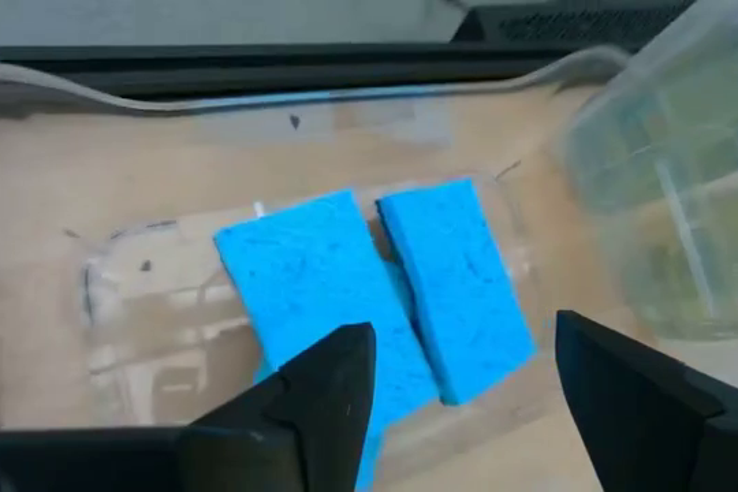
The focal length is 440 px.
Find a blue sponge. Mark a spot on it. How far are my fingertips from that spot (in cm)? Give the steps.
Where the fingertips would meet: at (461, 327), depth ≈ 11.0 cm
Blue sponge: at (479, 346), depth ≈ 21.5 cm
Forward = object depth − fingertip depth = 21.5 − 11.0 = 10.5 cm
Right of the fingertips ≈ 1.8 cm
Down from the fingertips ≈ 2.8 cm
Straight-line distance = √(forward² + right² + down²) = √(10.5² + 1.8² + 2.8²) = 11.0 cm
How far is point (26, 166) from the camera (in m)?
0.181
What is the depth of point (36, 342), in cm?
17.2
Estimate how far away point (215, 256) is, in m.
0.204
